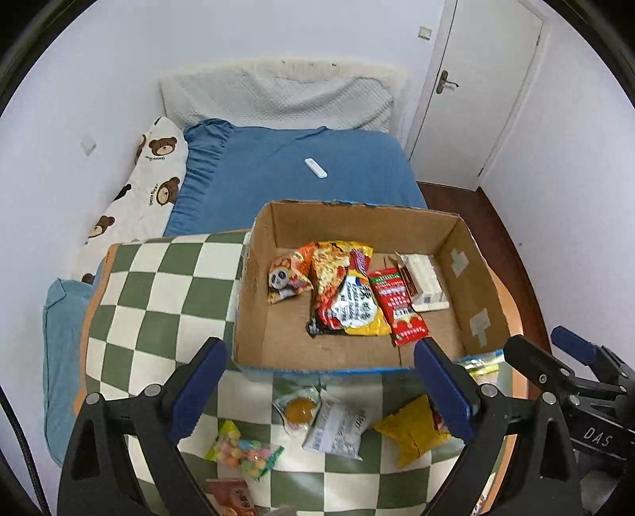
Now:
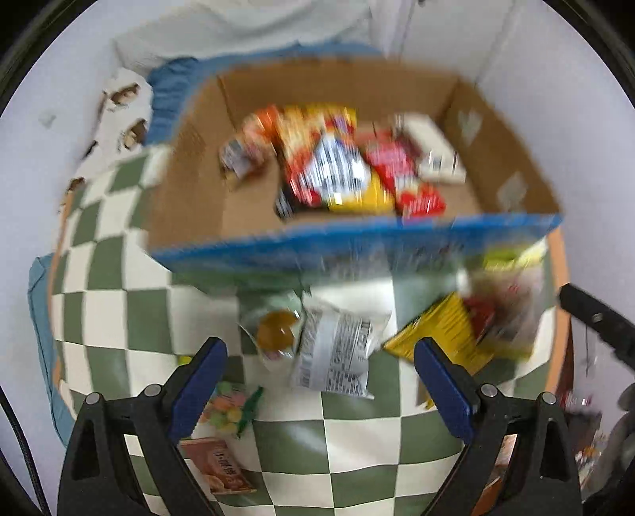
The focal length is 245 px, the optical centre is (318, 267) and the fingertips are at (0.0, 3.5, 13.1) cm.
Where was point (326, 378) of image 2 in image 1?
[331, 444]
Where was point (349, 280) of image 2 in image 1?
[353, 383]
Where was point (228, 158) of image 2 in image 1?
[276, 284]
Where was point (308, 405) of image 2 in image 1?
[315, 462]
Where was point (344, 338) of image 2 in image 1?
[347, 421]
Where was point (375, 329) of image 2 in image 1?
[368, 417]
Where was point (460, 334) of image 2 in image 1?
[425, 422]
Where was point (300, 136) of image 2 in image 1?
[330, 273]
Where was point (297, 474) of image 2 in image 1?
[298, 510]
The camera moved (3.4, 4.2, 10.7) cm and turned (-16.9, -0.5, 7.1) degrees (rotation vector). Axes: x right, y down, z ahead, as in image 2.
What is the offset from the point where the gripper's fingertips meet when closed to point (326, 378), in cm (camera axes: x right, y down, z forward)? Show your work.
In image 1: (331, 444)
Lens distortion: too large to triangulate
Estimated depth ~ 20.5 cm
Right of the camera ~ 0.7 cm
Down from the camera ~ 10.0 cm
Offset = (right, down, depth) - fingertips = (0.7, 10.0, 20.5) - (0.0, 3.5, 13.1) = (0.7, 6.5, 7.4) cm
Between the fingers? no
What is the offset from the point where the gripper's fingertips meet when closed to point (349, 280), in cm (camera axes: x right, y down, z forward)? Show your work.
In image 1: (353, 383)
Lens distortion: too large to triangulate
Estimated depth ~ 20.9 cm
Right of the camera = (x - centre x) * depth / focal length = (349 - 318) * 20.9 / 245 = 2.6 cm
Down from the camera = (y - centre y) * depth / focal length = (280 - 267) * 20.9 / 245 = 1.1 cm
Offset = (right, down, depth) - fingertips = (2.6, 1.1, 20.9) - (0.0, 3.5, 13.1) = (2.6, -2.4, 7.8) cm
Between the fingers? no
